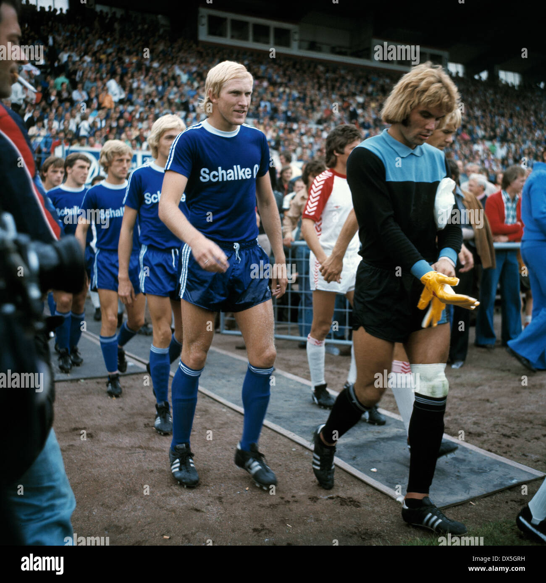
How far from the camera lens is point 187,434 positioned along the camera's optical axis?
3.33 m

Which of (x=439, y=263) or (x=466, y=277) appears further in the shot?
(x=466, y=277)

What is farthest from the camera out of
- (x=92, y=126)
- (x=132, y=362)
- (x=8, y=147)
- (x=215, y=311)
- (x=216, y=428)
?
(x=92, y=126)

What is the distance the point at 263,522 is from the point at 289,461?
2.59ft

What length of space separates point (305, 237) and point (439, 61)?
3340cm

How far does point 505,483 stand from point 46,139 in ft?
37.3

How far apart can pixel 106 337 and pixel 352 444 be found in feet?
8.07

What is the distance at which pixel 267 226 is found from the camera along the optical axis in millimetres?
3523

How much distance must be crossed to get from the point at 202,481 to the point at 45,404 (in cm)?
220

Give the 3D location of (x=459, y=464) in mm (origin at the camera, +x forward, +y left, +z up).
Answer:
(3512, -1139, -1056)

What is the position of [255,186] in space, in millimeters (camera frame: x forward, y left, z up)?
(3424, 101, 624)

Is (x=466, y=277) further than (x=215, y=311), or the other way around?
(x=466, y=277)

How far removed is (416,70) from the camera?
2766 millimetres

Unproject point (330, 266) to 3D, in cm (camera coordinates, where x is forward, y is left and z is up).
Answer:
(346, -35, 15)

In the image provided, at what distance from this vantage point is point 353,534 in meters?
2.70

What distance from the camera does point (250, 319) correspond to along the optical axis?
318cm

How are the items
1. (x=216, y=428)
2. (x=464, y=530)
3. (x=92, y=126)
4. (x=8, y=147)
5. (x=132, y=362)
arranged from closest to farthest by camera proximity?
(x=8, y=147)
(x=464, y=530)
(x=216, y=428)
(x=132, y=362)
(x=92, y=126)

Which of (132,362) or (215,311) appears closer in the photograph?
(215,311)

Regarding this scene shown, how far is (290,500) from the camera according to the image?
308 cm

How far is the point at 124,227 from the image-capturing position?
441 cm

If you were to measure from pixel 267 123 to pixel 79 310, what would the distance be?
16971 mm

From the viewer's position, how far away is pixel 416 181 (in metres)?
2.81

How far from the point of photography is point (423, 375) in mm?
2721
